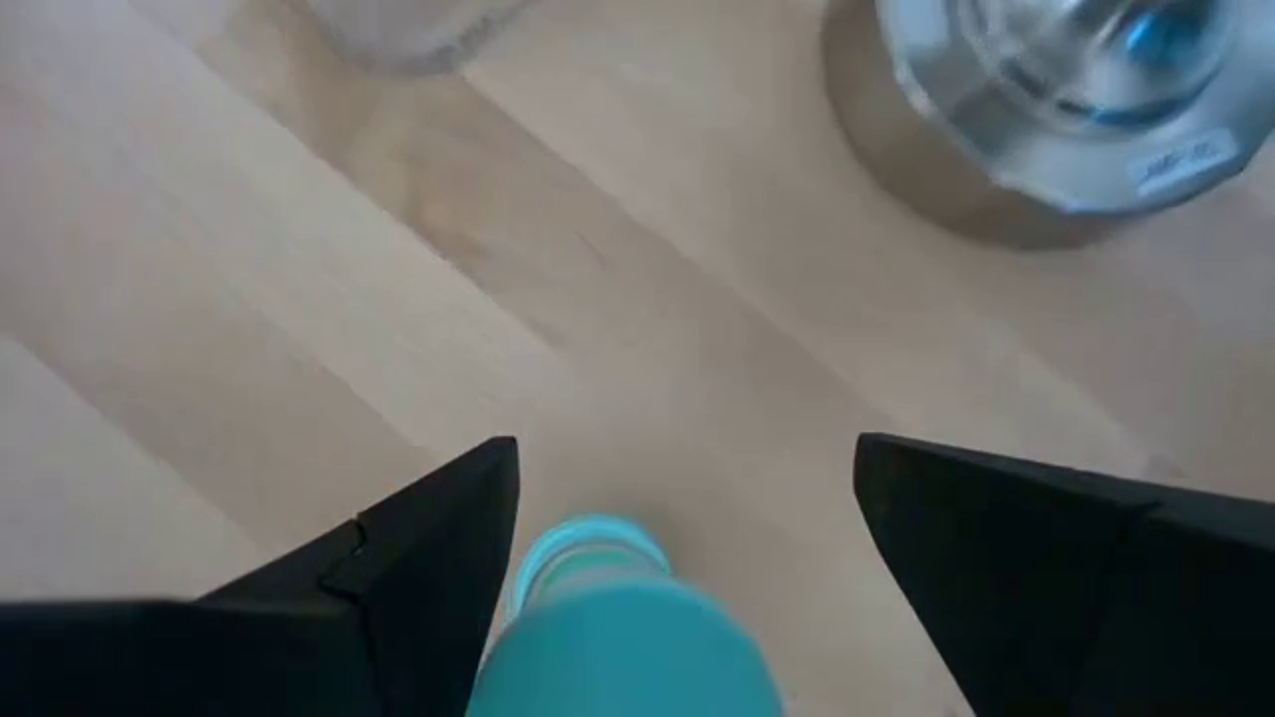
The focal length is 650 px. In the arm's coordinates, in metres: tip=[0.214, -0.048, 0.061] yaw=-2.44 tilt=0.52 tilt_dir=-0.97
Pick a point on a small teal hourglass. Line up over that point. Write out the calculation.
Small teal hourglass: pixel (594, 596)
Going straight down, the gripper lands at: (657, 462)
Gap right in the image ≈ -0.017 m
Gap up in the image ≈ -0.017 m
Image right, in the arm's axes = (cos(yaw), sin(yaw)) = (cos(-2.44), sin(-2.44)) = (-0.764, -0.645)
Image up, in the arm's axes = (-sin(yaw), cos(yaw)) = (0.645, -0.764)
Move = gap right * image right + gap up * image up = -0.017 * (-0.764, -0.645) + (-0.017) * (0.645, -0.764) = (0.002, 0.024) m
Target = tip + move = (0.214, -0.048) + (0.002, 0.024) = (0.216, -0.024) m
Distance to move = sqrt(0.002^2 + 0.024^2) = 0.024 m
Lined up already (within 0.02 m)? 0.024 >= 0.02, so no
